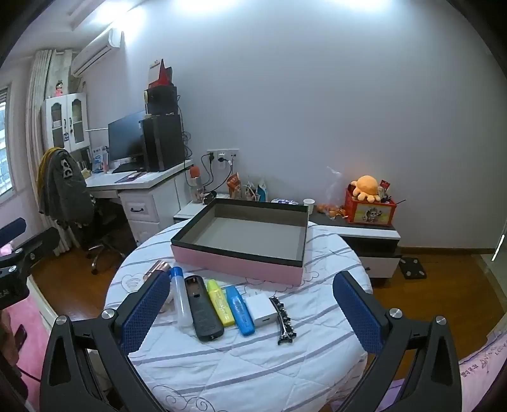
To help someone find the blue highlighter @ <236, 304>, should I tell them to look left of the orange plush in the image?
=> yes
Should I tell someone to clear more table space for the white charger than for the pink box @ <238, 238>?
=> no
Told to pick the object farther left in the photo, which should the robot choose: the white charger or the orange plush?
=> the white charger
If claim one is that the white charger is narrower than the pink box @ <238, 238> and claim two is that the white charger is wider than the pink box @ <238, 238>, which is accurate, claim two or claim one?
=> claim one
